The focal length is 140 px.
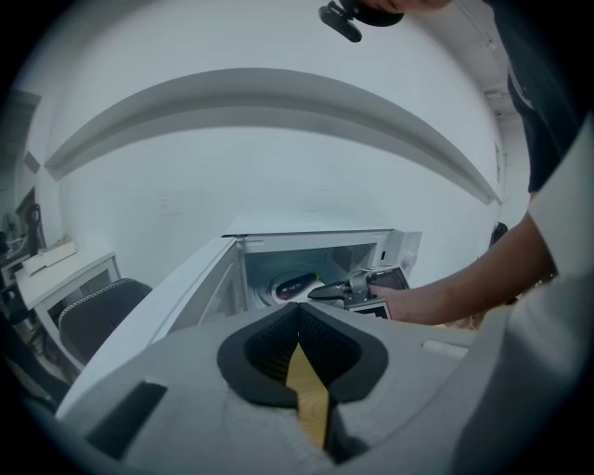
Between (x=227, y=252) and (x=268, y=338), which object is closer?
(x=268, y=338)

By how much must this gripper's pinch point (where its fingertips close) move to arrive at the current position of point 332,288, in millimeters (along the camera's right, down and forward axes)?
(60, 51, 151)

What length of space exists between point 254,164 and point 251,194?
0.410 ft

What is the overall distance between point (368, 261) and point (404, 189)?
0.68 meters

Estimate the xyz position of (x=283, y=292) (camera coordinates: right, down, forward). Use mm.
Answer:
(-40, 155, 367)

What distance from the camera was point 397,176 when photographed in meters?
0.67

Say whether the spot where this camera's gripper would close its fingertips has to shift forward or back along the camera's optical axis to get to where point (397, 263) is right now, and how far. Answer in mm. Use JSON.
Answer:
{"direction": "forward", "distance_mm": 189}

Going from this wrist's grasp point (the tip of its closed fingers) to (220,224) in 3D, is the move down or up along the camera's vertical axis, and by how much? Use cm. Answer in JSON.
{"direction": "up", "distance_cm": 10.6}

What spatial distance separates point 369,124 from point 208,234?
958mm

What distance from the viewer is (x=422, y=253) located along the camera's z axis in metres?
0.85

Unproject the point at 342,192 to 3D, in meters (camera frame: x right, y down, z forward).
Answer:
(0.211, -0.207, 0.629)

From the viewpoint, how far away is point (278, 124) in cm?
50.2

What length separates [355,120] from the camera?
21.69 inches

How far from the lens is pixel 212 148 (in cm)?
47.4

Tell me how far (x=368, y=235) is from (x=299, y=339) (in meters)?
0.25

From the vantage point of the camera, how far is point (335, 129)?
55.0 centimetres

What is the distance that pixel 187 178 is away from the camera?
18.90 inches

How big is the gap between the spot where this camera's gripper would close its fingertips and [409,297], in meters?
0.16

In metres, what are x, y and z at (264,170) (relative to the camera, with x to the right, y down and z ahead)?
(-0.141, -0.274, 0.540)

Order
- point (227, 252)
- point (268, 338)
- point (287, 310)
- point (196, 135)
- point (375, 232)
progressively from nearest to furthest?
point (268, 338), point (287, 310), point (227, 252), point (375, 232), point (196, 135)

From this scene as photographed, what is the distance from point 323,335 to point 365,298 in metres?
0.17

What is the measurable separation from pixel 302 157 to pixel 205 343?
25.33 inches

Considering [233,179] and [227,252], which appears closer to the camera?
[227,252]

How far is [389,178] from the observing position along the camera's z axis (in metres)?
0.67

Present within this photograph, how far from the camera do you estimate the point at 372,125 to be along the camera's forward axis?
57.3 cm

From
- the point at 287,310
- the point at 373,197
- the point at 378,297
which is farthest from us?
the point at 373,197

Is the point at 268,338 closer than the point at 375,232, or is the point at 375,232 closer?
the point at 268,338
